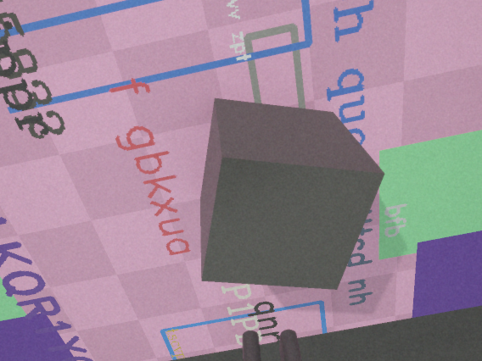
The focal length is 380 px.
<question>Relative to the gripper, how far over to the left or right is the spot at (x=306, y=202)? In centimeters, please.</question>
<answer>1.5 cm to the right.</answer>
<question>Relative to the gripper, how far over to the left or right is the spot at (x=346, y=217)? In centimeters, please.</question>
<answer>2.9 cm to the right.</answer>
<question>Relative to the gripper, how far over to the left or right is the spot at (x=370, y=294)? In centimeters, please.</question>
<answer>7.4 cm to the right.</answer>
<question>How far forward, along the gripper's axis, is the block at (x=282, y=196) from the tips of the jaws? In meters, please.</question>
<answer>0.034 m.</answer>
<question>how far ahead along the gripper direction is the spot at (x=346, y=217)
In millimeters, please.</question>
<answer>35 mm.</answer>
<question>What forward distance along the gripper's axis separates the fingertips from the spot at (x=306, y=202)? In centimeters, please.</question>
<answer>3.4 cm.</answer>
